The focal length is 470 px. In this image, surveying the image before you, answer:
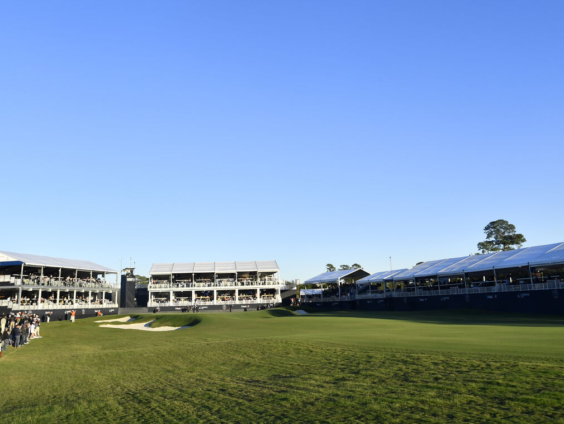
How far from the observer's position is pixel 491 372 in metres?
12.0

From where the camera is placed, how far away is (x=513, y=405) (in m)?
9.24

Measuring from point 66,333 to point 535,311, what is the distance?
4363 centimetres

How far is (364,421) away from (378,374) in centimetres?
431

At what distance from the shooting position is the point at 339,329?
30.0 metres

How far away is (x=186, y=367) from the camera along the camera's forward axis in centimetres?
1873

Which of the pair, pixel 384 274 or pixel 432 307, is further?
pixel 384 274

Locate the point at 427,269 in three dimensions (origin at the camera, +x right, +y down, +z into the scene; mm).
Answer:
(20350, 8049, 64922)

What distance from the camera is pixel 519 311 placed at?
157 ft

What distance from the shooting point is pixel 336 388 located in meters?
12.3

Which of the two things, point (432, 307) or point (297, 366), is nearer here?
point (297, 366)

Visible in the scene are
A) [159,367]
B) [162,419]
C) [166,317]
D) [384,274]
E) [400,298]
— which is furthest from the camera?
[384,274]

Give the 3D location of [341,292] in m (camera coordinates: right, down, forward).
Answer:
(10.09, 13.62, 79.30)

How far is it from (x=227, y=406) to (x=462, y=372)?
6274 mm

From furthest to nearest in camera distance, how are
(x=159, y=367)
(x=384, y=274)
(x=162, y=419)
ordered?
(x=384, y=274), (x=159, y=367), (x=162, y=419)

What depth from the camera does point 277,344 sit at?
2214 cm

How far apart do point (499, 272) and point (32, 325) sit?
5246 cm

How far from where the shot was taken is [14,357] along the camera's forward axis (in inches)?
1016

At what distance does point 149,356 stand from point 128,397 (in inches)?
368

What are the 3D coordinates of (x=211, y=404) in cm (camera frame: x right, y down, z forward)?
(-182, 492, 1199)

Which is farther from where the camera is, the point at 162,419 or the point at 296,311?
the point at 296,311

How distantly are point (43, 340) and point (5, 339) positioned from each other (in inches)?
275

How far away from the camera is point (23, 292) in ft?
213
